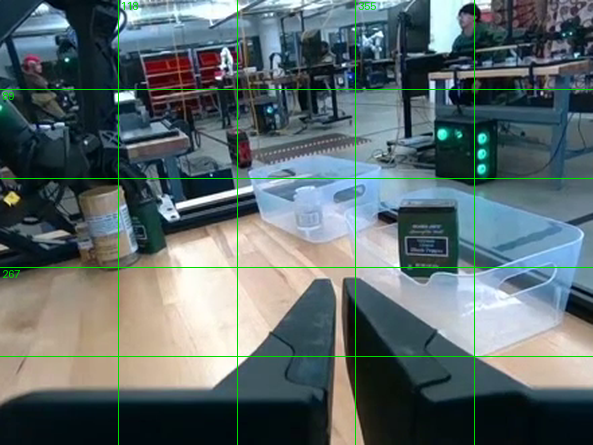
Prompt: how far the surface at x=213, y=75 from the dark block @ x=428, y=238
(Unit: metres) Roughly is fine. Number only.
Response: 4.4

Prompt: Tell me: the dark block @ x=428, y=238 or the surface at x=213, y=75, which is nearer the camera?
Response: dark block @ x=428, y=238

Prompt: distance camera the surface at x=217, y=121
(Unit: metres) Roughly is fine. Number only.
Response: 4.6

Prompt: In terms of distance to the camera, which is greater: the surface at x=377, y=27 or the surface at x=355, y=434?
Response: surface at x=377, y=27

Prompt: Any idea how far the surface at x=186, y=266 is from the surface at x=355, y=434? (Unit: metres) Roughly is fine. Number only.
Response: 0.4

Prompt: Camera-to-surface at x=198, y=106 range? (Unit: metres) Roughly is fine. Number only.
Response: 4.5

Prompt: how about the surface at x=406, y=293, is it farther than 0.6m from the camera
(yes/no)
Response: no

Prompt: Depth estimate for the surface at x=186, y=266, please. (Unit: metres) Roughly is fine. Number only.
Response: 0.6

